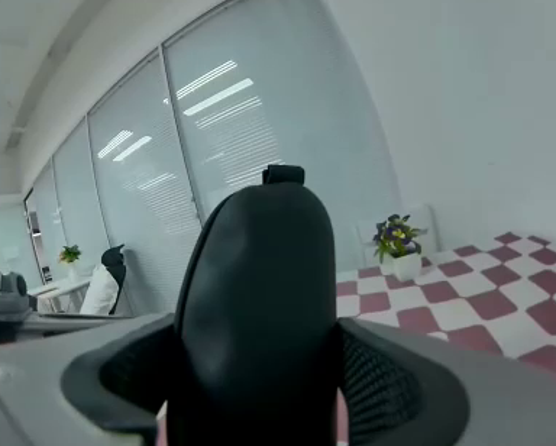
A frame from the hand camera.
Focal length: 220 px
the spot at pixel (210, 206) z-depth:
124.3 cm.
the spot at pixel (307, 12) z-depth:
89.0 cm.
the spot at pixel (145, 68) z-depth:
122.8 cm.
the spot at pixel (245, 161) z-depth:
113.6 cm.
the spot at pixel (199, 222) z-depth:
128.2 cm.
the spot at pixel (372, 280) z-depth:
53.9 cm.
